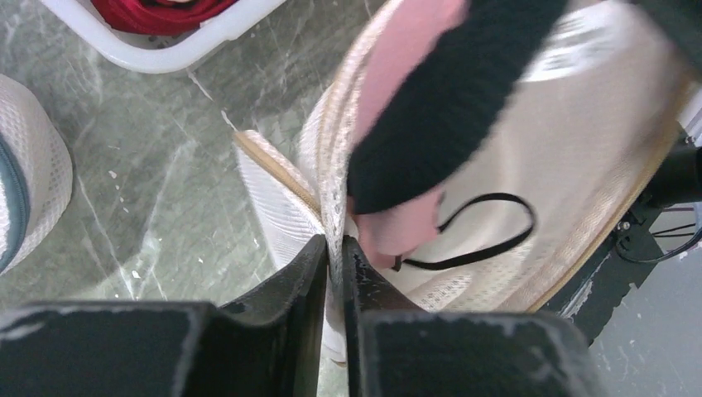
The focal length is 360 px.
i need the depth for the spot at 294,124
roughly 33.4 centimetres
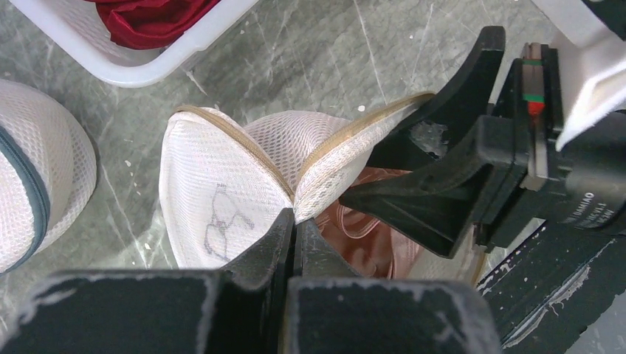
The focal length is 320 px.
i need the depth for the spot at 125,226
roughly 30.4 centimetres
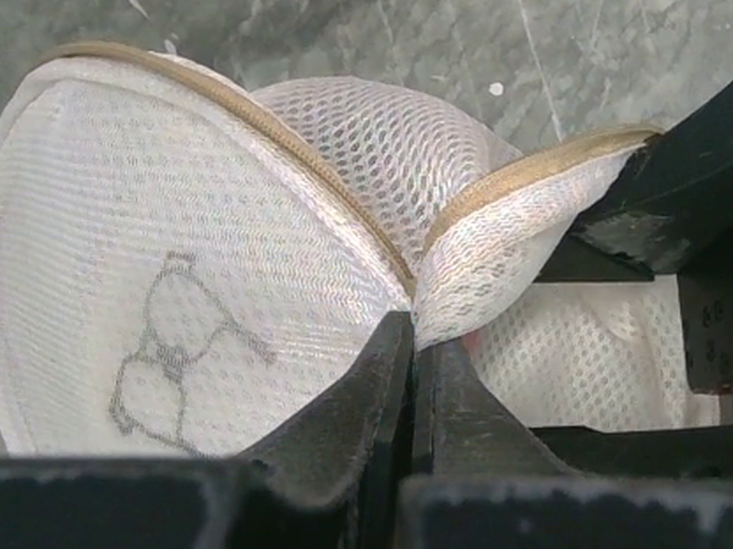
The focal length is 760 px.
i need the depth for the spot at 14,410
roughly 23.5 centimetres
